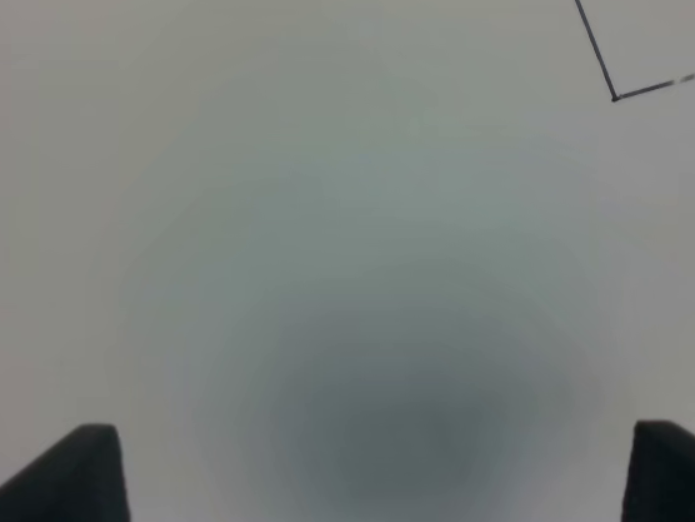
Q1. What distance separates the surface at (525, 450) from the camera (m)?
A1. It's roughly 0.403 meters from the lens.

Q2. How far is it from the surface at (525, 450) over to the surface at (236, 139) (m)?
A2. approx 0.252 meters

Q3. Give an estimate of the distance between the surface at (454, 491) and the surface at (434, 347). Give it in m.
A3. 0.077 meters

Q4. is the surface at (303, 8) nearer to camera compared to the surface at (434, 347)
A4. No.

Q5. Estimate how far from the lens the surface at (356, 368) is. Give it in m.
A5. Roughly 0.429 meters.

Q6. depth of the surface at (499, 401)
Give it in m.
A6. It's about 0.412 meters away.

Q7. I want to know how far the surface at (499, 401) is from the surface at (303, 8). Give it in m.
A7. About 0.276 meters.

